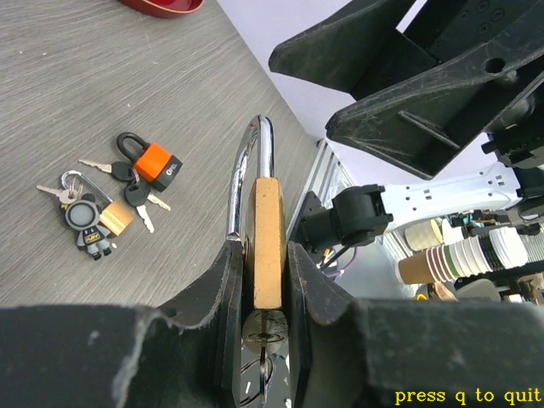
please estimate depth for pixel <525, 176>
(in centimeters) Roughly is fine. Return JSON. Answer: {"estimate_cm": 47}
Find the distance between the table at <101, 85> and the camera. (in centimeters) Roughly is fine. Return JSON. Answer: {"estimate_cm": 37}
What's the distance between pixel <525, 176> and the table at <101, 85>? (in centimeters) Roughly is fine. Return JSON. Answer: {"estimate_cm": 57}
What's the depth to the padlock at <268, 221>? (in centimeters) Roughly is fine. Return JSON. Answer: {"estimate_cm": 11}
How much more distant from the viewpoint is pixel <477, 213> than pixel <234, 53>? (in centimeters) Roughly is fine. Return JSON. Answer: {"estimate_cm": 71}
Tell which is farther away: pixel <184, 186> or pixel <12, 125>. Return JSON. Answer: {"estimate": "pixel <184, 186>"}
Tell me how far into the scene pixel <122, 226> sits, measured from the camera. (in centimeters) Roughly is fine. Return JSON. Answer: {"estimate_cm": 32}
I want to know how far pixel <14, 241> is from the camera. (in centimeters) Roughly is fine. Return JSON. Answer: {"estimate_cm": 26}
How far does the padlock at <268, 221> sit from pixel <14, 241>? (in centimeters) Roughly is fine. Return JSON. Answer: {"estimate_cm": 25}
